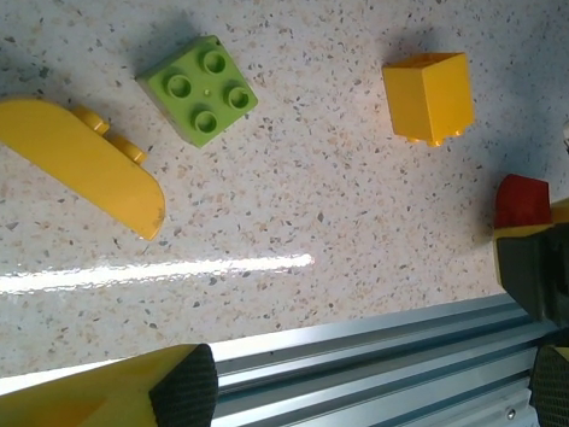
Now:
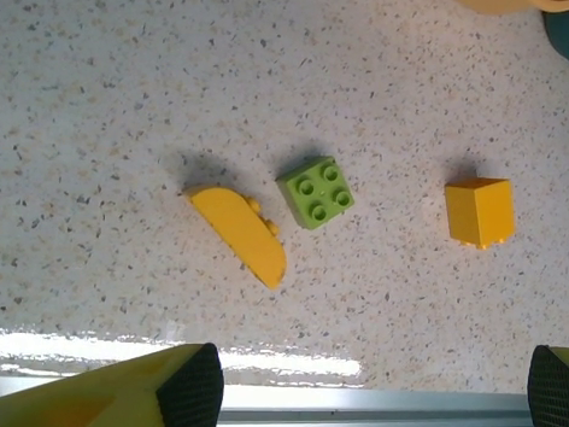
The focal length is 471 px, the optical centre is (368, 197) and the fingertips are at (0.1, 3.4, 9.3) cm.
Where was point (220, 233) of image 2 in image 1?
[52, 173]
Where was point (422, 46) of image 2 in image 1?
out of view
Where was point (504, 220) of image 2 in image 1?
[459, 107]
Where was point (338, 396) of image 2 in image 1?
[273, 340]
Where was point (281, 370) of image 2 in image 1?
[193, 326]
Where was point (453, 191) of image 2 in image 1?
[394, 73]
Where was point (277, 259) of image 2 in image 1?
[151, 198]
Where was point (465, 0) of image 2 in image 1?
out of view
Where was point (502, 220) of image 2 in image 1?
[456, 107]
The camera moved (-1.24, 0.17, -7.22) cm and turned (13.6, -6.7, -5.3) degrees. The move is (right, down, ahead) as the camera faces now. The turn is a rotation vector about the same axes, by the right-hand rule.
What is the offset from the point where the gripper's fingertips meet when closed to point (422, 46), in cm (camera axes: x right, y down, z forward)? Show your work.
In image 1: out of view, so can't triangulate
Estimated depth ≈ 30.9 cm
Right of the camera = (x - centre x) * depth / focal length = (422 - 368) * 30.9 / 471 = 3.5 cm
Down from the camera = (y - centre y) * depth / focal length = (46 - 197) * 30.9 / 471 = -9.9 cm
From the fingertips = (right, down, depth) - fingertips = (3.5, -9.9, 30.9) - (0.1, 3.4, 9.3) = (3.4, -13.3, 21.6) cm
If I closed now, would that point be between the fingertips? no
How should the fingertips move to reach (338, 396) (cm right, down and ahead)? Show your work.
In image 1: (273, 340)
Lens distortion: small
Without the rotation = (273, 340) rotated by (-13.6, 6.7, 5.3) degrees = (303, 462)
Disparity in y = 462 - 396 = 66 px
Pixels from centre = 462 - 197 = 265 px
Depth = (focal length * move down - pixels from centre * move ahead) / disparity = (471 * 0.17 - 265 * (-7.22)) / 66 = (80.07 - (-1913.3)) / 66 = 1993.37 / 66 = 30.2 cm
Right of the camera = (x - centre x) * depth / focal length = (338 - 368) * 30.2 / 471 = -1.9 cm
Down from the camera = (y - centre y) * depth / focal length = (396 - 197) * 30.2 / 471 = 12.8 cm
From the fingertips = (right, down, depth) - fingertips = (-1.9, 12.8, 30.2) - (0.1, 3.4, 9.3) = (-2.0, 9.4, 20.9) cm
If I closed now, would that point be between the fingertips? no
